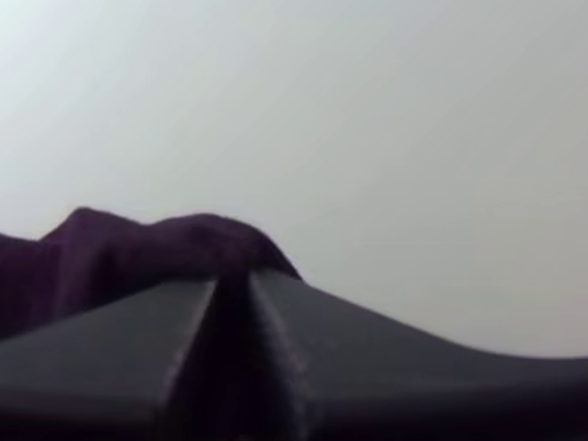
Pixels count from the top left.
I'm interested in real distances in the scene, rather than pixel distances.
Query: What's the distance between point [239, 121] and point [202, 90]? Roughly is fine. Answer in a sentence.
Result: Point [202, 90] lies at a distance from point [239, 121] of about 6 centimeters.
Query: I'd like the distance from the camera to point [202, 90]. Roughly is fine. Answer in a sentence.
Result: In camera coordinates, point [202, 90] has a depth of 61 centimeters.
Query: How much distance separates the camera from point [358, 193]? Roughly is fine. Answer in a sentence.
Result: Along the camera's viewing axis, point [358, 193] is 60 centimeters out.
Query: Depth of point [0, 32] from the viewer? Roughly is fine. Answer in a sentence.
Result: In camera coordinates, point [0, 32] has a depth of 64 centimeters.
